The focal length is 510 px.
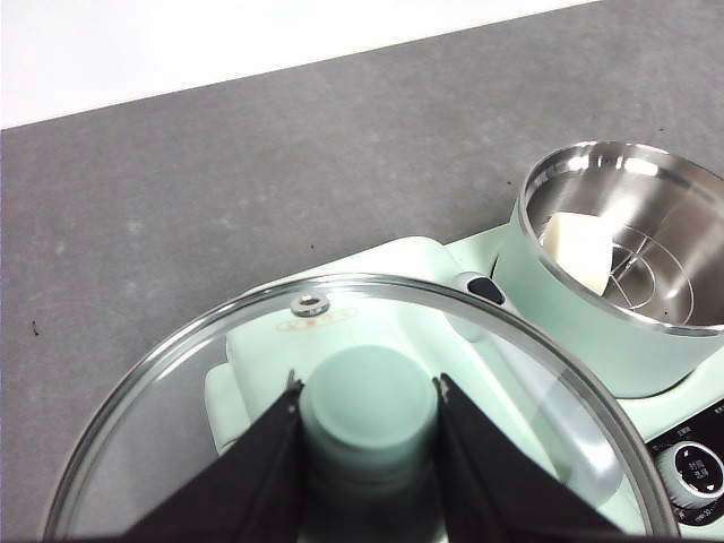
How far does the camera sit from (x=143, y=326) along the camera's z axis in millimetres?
413

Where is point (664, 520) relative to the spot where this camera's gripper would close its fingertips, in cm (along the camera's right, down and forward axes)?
(7.1, 3.1, 0.3)

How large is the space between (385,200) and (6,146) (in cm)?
39.7

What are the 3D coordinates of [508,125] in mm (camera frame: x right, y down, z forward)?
(162, -173, 606)

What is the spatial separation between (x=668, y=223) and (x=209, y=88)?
0.506 m

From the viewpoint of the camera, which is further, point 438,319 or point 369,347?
point 438,319

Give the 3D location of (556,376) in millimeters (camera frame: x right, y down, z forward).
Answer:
(58, 33, 162)

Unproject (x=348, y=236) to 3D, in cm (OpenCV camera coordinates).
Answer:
(-2.0, -3.3, 48.5)

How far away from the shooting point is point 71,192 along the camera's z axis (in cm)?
49.7

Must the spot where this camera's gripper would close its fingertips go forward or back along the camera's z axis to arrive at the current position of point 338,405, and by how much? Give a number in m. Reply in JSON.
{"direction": "back", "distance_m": 0.029}

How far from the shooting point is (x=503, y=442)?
0.097 metres

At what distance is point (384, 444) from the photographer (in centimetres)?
8.9

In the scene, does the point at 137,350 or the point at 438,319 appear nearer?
the point at 438,319

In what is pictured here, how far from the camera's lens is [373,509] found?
3.88 inches

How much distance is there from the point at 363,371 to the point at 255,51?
603 mm

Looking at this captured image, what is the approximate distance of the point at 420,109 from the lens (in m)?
0.614

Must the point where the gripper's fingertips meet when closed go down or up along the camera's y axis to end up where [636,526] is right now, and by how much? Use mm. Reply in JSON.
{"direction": "down", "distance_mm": 35}

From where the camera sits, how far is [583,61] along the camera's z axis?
2.298 ft

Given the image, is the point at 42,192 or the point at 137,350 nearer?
the point at 137,350

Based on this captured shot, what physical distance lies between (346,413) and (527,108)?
614 mm

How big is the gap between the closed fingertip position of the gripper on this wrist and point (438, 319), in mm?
181

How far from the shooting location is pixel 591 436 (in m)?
0.250

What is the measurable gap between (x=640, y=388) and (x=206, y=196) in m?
0.406

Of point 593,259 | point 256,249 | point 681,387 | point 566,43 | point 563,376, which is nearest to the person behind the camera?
point 563,376

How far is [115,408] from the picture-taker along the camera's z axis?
0.484 ft

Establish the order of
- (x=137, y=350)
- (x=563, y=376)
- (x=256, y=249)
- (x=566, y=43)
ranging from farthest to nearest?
(x=566, y=43)
(x=256, y=249)
(x=137, y=350)
(x=563, y=376)

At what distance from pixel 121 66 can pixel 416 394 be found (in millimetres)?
588
